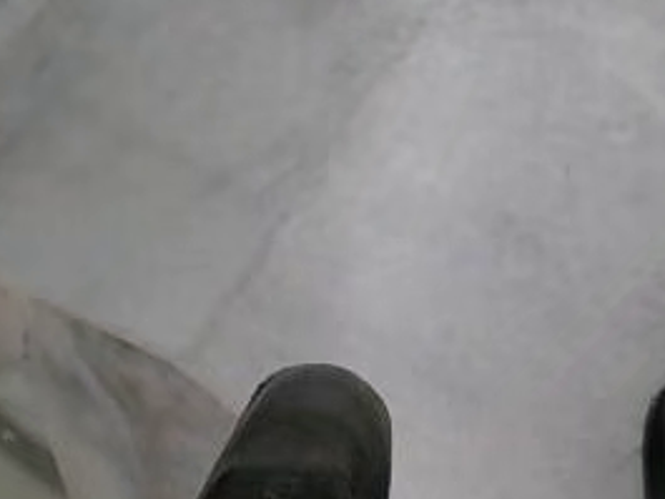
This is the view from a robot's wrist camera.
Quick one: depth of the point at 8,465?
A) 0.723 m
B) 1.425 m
A) 0.723 m
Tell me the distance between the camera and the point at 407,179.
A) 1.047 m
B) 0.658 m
B) 0.658 m
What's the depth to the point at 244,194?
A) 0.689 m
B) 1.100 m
A) 0.689 m
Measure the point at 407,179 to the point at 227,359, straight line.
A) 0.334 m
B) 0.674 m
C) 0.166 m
C) 0.166 m
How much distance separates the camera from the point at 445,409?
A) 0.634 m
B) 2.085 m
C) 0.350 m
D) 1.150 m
A) 0.634 m
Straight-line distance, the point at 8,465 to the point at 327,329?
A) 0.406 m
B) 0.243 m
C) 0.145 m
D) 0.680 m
B) 0.243 m
